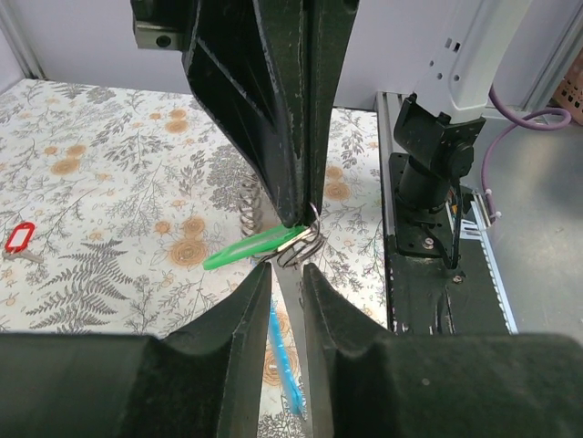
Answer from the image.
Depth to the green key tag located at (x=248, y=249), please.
14.1 centimetres.

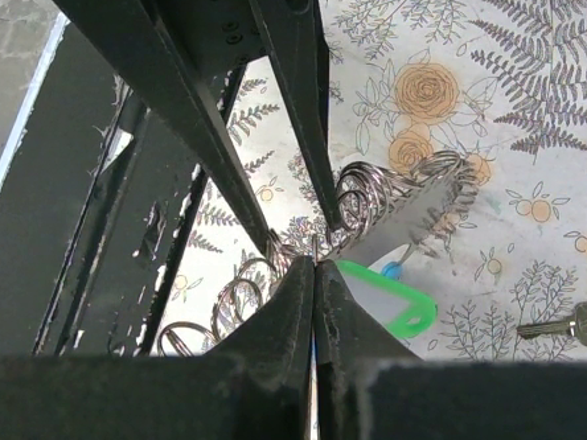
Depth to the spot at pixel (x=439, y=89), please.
31.3 centimetres.

